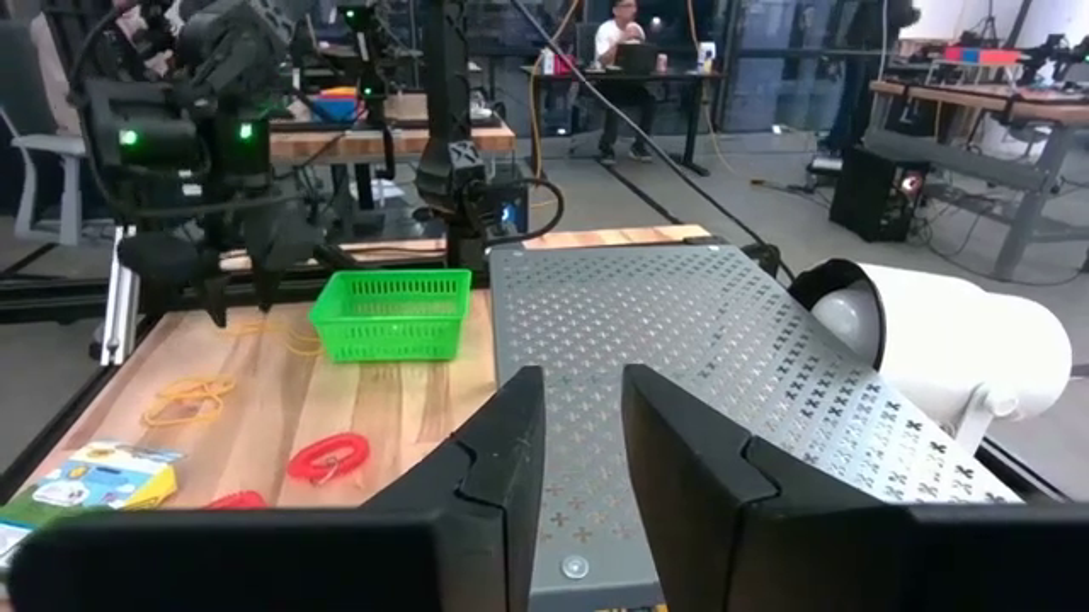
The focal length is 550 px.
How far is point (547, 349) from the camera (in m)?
0.330
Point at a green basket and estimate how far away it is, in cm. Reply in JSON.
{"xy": [421, 296], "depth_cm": 63.6}
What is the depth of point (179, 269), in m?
0.459
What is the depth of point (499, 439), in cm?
7.3
